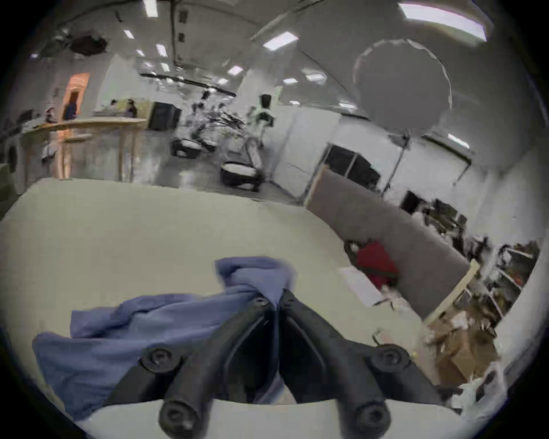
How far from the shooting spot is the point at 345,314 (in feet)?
1.397

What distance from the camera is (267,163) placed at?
351.1 cm

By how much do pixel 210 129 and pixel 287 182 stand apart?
295.8cm

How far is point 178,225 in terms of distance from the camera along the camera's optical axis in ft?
1.708

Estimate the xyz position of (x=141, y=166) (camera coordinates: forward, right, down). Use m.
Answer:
(2.012, -2.204, -0.892)

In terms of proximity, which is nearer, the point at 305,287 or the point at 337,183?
the point at 305,287

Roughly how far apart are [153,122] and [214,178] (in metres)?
6.210

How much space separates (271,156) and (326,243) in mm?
3026

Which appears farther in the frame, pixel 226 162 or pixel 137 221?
pixel 226 162

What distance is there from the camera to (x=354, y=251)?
770 millimetres

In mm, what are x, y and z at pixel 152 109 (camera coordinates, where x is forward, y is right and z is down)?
(4623, -5307, -4844)

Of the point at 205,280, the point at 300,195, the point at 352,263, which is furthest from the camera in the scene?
the point at 300,195

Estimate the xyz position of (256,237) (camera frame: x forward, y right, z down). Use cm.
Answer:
(64.4, -7.4, 7.0)

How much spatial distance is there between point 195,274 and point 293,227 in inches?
22.58

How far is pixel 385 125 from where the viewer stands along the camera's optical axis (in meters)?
0.943

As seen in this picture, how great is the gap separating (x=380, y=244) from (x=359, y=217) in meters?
0.219

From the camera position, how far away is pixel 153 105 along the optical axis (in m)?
4.538

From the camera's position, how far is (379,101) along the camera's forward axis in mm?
869

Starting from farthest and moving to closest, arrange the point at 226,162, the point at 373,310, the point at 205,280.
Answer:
the point at 226,162 → the point at 373,310 → the point at 205,280

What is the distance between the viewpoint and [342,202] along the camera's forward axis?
3.181 feet

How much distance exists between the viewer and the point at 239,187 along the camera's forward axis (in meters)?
2.385

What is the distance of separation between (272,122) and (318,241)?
82.39 inches

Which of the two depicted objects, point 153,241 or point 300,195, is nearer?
point 153,241
